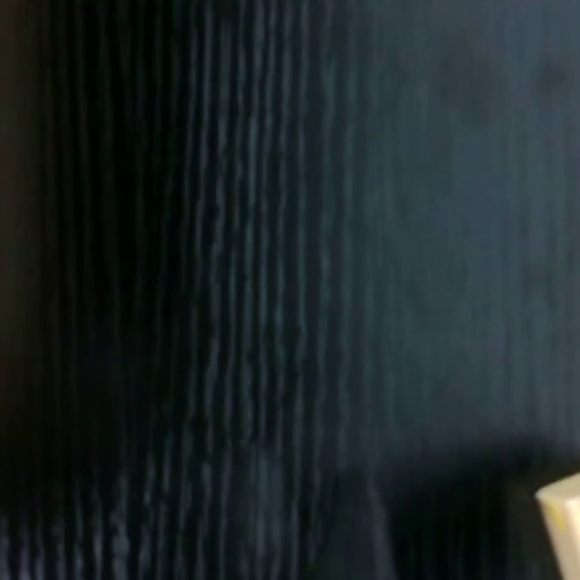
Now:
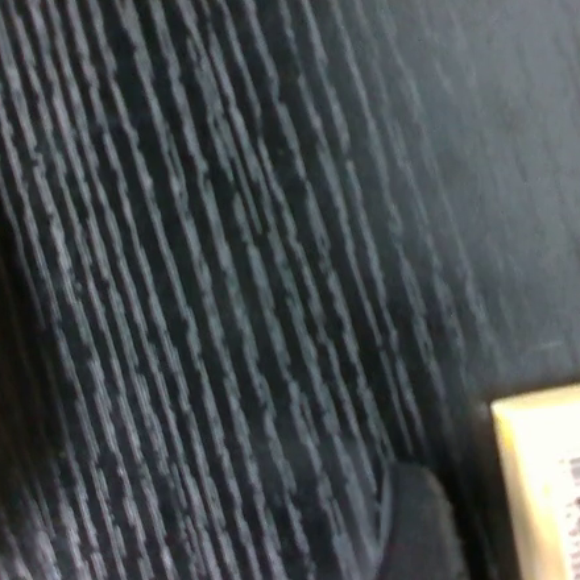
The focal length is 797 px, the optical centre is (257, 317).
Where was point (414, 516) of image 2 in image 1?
on the gripper
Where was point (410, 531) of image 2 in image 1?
on the gripper
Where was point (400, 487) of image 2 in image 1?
on the gripper
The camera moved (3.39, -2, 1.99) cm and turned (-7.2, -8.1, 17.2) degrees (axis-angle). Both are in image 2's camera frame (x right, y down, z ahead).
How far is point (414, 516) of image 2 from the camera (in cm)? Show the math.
Match in image 1: it moves with the camera, so can't triangulate
Depth by eye ≈ 9.9 cm
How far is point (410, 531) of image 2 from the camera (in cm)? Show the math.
Match in image 1: it moves with the camera, so can't triangulate
Depth by eye ≈ 9.5 cm
